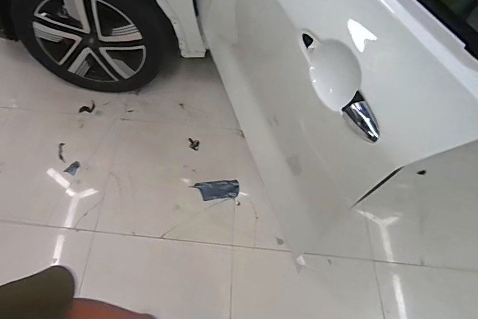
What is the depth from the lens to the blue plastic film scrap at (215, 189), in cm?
159.1
